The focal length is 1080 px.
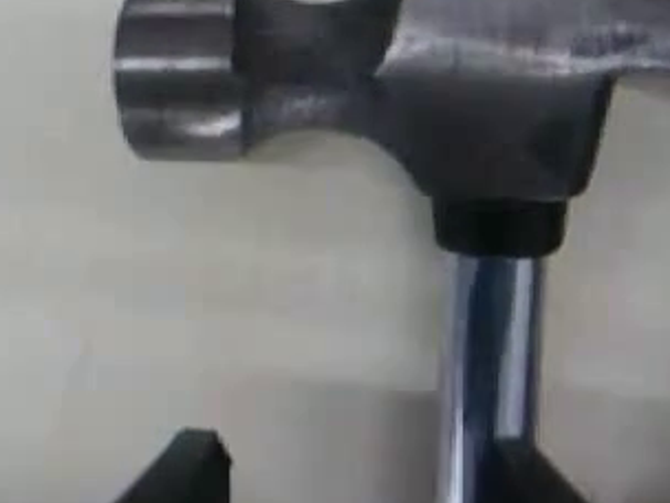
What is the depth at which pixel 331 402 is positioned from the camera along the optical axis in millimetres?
159

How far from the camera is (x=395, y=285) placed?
155 mm

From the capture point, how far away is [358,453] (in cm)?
16.1

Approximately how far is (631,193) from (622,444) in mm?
37

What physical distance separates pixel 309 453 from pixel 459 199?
4.9 cm

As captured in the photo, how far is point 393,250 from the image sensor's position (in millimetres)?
154

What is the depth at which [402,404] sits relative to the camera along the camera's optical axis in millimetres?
159

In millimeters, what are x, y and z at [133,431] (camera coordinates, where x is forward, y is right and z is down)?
(162, -30, 27)

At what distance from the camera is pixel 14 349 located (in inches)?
6.27

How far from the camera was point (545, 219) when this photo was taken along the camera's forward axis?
13.7 centimetres

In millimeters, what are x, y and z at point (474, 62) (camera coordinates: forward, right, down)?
(126, 16, -22)

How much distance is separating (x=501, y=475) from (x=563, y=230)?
1.75 inches

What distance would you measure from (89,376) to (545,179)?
7.3 cm

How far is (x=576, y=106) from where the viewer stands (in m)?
0.13

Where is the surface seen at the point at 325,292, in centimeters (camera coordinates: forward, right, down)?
(15.6, -0.1, 0.6)

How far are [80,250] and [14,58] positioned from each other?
0.03 meters

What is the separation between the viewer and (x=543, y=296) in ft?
0.47

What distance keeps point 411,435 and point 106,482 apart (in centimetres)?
4.6
